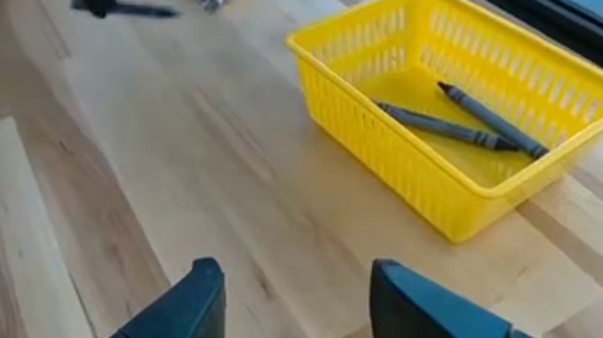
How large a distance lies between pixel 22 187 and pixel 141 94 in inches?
4.09

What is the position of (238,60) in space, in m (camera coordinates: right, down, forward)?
(-0.046, -0.079, 0.403)

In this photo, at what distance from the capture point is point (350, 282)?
27.3cm

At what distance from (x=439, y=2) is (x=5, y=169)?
11.37 inches

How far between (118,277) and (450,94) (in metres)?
0.229

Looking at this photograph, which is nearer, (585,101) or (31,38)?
(585,101)

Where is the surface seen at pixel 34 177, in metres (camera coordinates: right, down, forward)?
(-0.162, 0.005, 0.321)

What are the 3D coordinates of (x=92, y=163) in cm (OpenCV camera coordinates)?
(-12.8, -0.3, 32.9)

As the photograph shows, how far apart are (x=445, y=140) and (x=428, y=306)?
26.5cm

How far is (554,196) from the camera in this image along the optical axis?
0.312 m

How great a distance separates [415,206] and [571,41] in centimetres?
20.0

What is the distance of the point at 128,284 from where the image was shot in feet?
0.887

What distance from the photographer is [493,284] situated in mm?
273

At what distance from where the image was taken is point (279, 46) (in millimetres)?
415

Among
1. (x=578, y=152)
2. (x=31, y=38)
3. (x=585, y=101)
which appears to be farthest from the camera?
(x=31, y=38)

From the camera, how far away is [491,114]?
1.124 ft

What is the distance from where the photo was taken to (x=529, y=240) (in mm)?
291

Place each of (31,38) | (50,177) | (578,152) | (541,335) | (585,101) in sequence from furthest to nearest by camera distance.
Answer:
(31,38) → (50,177) → (585,101) → (578,152) → (541,335)

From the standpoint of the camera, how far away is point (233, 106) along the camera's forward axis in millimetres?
368

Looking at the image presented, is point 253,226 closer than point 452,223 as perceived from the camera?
No

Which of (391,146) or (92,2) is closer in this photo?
(391,146)

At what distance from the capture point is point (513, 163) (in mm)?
323

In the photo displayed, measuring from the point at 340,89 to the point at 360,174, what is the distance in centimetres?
5.7
